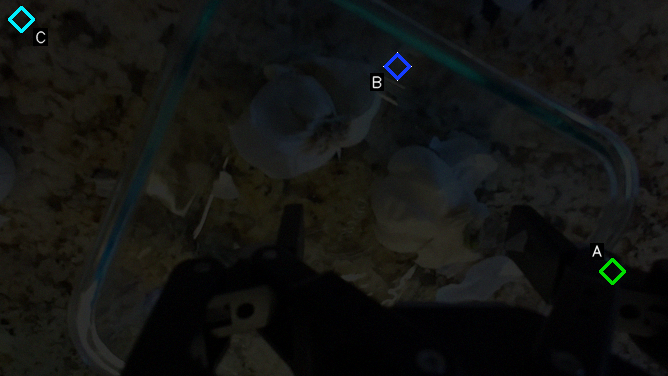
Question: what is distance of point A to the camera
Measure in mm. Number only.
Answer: 108

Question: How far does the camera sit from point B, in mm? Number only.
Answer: 177

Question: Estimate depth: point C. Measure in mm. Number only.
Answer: 167

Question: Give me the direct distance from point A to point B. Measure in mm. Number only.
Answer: 117

